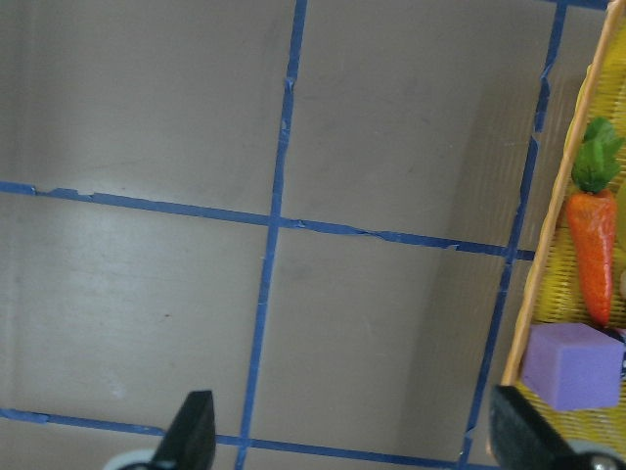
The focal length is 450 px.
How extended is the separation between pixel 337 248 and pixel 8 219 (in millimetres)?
321

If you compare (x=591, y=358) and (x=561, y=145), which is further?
(x=561, y=145)

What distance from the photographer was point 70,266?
0.444 m

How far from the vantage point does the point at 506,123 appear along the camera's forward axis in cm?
42.7

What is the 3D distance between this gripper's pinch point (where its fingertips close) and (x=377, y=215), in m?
0.294

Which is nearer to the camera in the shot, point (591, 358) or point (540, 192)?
point (591, 358)

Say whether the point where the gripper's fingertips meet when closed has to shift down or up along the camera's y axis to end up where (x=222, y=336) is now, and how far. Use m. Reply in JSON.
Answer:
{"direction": "down", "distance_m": 0.046}

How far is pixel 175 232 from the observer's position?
0.440 m

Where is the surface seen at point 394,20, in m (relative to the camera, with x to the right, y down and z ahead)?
(0.069, -0.192, 0.410)

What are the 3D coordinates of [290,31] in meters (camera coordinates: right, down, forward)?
(-0.025, -0.182, 0.410)

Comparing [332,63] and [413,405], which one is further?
[413,405]

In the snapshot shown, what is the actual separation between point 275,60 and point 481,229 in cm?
25.5

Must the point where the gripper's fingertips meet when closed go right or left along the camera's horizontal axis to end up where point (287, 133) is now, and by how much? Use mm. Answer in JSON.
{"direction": "left", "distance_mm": 41}

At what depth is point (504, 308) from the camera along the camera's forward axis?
45.8 centimetres

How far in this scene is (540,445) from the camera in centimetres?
11.3

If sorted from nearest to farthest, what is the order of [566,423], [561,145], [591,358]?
[591,358] < [561,145] < [566,423]

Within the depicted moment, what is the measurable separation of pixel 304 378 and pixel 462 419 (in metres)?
0.174

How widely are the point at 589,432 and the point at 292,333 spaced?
1.059ft

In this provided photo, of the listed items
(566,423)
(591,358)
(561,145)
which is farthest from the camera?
(566,423)

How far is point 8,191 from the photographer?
16.95 inches

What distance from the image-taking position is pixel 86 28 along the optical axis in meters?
0.407

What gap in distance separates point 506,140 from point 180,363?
0.391m

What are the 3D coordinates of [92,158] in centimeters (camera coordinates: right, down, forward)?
(-21.4, -7.0, 42.7)

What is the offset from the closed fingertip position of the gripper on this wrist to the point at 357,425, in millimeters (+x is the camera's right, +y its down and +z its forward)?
(30, 144, 318)

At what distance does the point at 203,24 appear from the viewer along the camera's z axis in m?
0.408

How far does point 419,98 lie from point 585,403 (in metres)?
0.309

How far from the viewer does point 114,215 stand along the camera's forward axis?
1.431 ft
